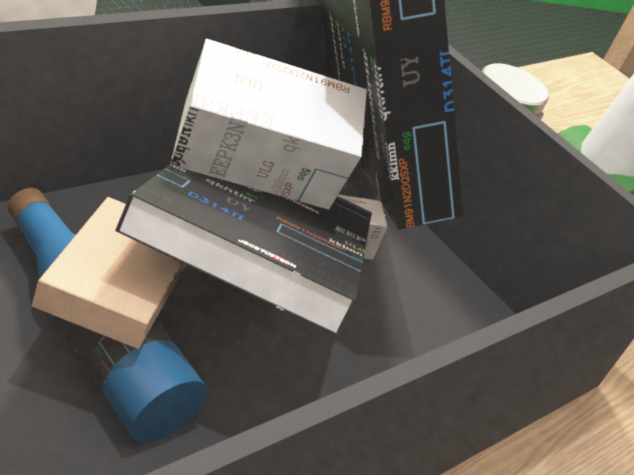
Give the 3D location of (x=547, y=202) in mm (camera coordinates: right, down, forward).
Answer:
(204, -31, 815)

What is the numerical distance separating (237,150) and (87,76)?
0.552 feet

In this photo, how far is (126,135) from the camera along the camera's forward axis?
2.689 ft

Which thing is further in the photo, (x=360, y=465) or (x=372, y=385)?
(x=360, y=465)

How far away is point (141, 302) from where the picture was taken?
616mm

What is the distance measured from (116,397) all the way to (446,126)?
297 millimetres

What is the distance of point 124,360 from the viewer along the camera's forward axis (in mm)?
623

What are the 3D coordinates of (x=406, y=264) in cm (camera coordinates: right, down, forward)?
(8.6, 2.6, 87.9)

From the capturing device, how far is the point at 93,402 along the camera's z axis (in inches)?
25.80

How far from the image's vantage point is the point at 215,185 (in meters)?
0.68

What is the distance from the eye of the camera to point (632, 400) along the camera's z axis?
83.1 centimetres

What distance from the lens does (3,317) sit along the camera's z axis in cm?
68.9

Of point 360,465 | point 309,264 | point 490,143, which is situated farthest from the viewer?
point 490,143

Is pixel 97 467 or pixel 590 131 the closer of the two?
pixel 97 467

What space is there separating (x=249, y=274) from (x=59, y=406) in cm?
17.3

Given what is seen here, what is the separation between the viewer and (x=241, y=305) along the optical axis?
0.77m

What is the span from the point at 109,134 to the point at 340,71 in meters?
0.21
